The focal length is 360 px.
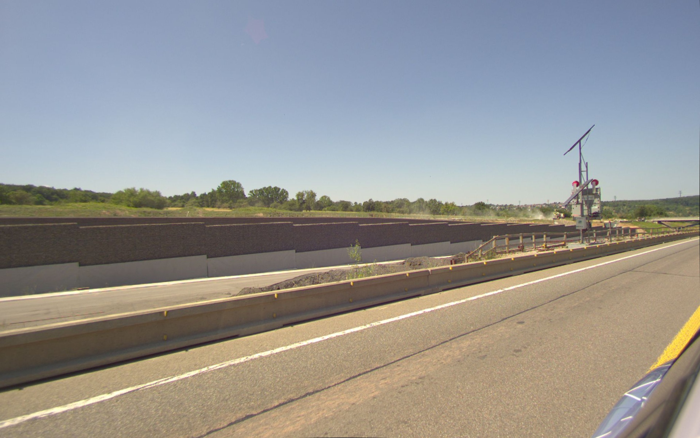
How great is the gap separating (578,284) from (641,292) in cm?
117

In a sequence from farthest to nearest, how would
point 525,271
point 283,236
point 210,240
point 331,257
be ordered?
1. point 331,257
2. point 283,236
3. point 210,240
4. point 525,271

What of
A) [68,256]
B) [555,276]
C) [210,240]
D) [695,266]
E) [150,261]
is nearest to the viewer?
[555,276]

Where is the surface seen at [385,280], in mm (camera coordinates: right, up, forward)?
(2165, -3363, 19309)

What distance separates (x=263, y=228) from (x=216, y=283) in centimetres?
1167

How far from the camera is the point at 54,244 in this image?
28163 millimetres

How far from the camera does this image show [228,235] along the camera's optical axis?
121 feet

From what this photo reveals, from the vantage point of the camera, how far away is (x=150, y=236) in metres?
32.4

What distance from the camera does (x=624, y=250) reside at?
1741 centimetres

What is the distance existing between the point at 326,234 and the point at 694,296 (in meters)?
38.8

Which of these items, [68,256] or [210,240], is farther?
[210,240]

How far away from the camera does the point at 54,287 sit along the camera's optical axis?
27834 millimetres

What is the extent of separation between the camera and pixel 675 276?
30.4 ft

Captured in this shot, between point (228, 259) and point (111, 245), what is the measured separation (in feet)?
32.9

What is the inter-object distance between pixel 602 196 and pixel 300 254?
29.9 meters

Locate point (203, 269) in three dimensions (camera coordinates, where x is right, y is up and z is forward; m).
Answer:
(-13.69, -5.11, 34.89)

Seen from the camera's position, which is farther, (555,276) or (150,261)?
(150,261)

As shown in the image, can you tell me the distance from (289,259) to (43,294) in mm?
21369

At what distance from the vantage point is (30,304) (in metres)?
20.7

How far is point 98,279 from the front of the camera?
97.2 feet

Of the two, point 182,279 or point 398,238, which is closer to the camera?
point 182,279

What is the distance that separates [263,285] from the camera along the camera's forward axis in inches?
1039

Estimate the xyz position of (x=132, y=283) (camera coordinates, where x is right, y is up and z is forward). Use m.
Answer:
(-18.30, -5.65, 31.13)
